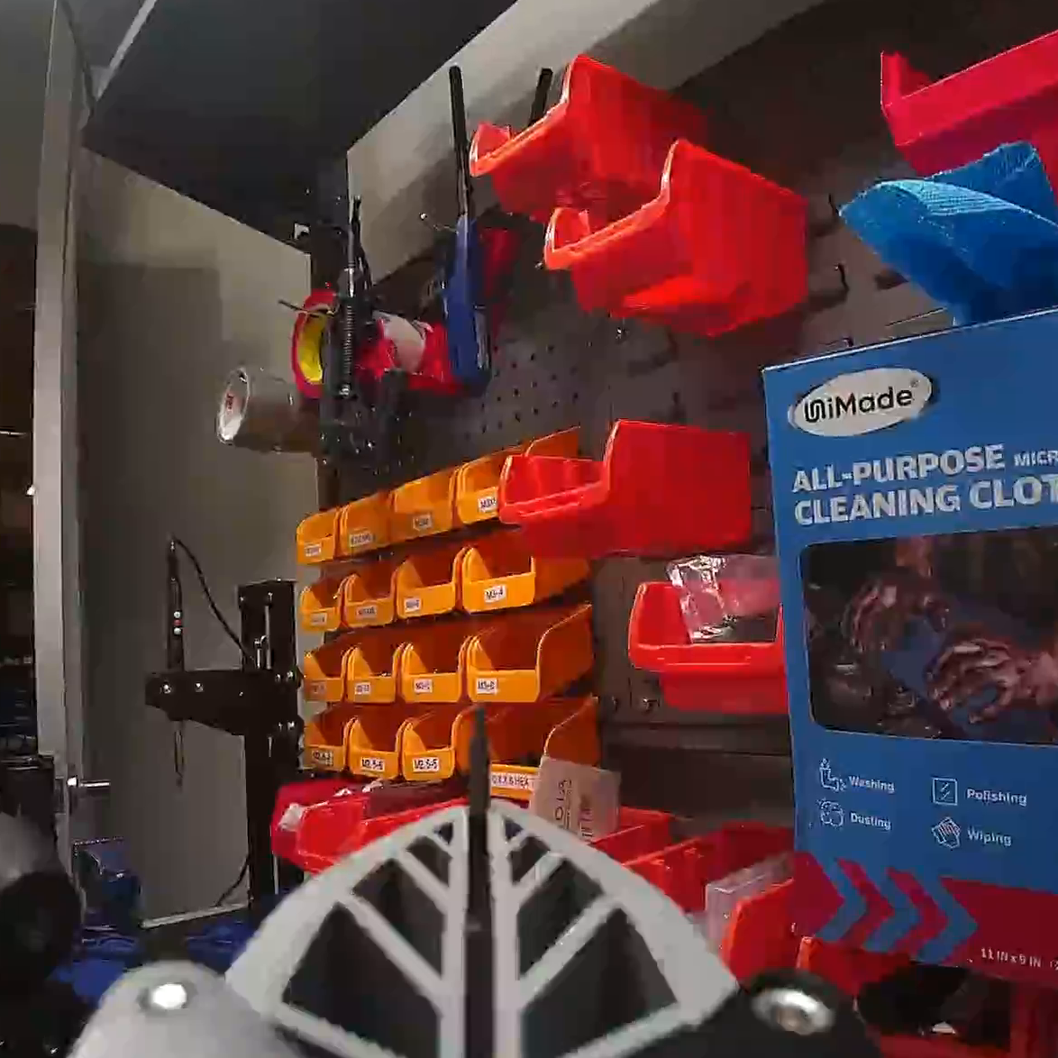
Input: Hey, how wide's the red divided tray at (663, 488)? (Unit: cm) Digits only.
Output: 8.1
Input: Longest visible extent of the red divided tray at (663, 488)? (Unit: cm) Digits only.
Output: 17.1
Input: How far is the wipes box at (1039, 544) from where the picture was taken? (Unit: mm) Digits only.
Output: 280
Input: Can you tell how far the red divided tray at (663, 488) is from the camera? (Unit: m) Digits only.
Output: 0.546
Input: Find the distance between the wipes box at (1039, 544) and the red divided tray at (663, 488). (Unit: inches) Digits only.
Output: 11.0
